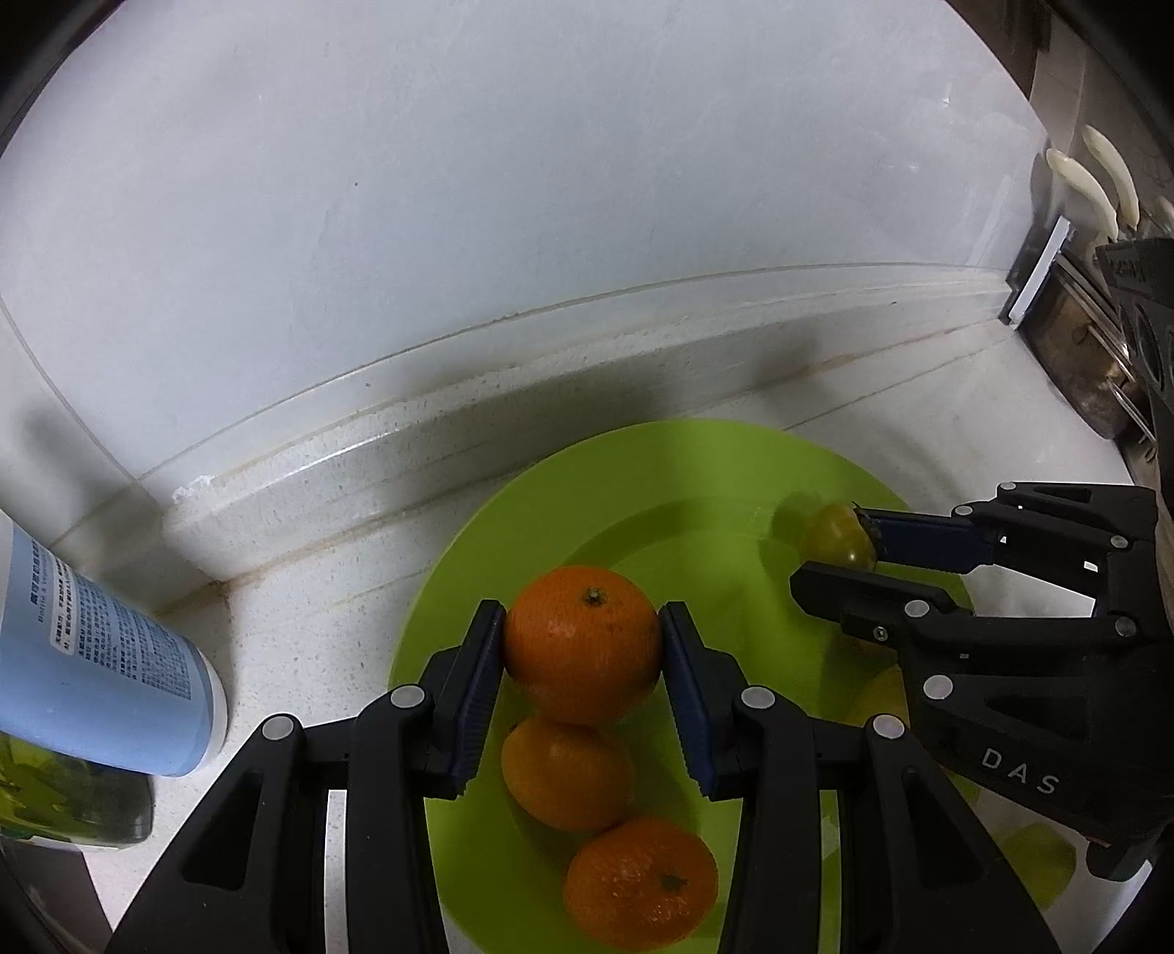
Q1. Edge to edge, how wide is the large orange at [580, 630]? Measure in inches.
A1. 1.5

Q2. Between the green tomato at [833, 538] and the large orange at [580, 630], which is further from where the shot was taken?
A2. green tomato

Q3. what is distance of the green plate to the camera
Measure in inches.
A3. 6.5

